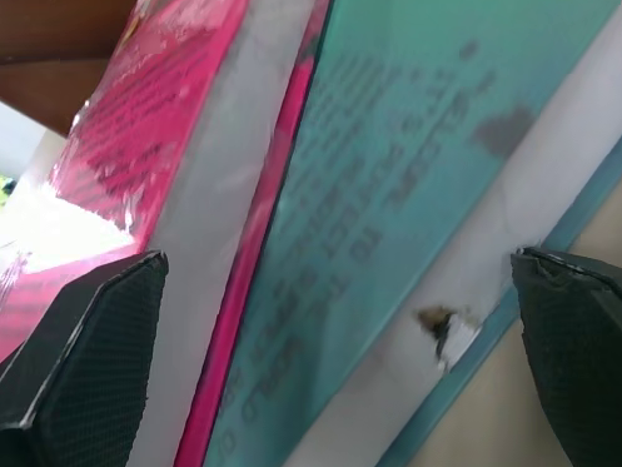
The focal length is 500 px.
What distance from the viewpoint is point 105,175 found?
0.148 metres

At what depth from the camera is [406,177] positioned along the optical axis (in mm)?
103

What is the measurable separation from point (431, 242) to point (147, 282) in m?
0.052

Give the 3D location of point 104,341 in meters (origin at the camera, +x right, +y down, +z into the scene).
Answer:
(-0.029, 0.015, 0.070)

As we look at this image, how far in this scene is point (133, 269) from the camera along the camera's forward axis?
85 mm

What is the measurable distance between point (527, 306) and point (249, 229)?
0.071 m

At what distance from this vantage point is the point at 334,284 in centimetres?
10.6

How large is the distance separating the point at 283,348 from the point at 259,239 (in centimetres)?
3.4

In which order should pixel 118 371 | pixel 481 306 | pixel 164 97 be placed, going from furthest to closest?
pixel 164 97 > pixel 481 306 > pixel 118 371

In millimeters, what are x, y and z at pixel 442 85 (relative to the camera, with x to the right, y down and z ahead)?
(28, -32, 106)

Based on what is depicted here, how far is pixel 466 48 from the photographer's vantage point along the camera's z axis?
4.18 inches

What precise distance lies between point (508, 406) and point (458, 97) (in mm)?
61

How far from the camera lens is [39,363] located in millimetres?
61

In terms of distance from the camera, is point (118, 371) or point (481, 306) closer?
point (118, 371)

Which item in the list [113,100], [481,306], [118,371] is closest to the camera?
[118,371]

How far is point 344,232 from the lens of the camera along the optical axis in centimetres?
11.1

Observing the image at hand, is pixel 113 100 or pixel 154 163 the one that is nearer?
pixel 154 163

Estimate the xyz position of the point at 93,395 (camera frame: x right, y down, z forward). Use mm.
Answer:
(-29, 22, 66)

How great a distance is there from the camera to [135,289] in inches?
3.24

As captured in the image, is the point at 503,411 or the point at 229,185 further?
the point at 229,185

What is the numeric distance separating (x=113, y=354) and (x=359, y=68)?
9.9cm

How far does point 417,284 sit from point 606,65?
0.173ft

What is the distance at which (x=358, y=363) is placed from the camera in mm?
92
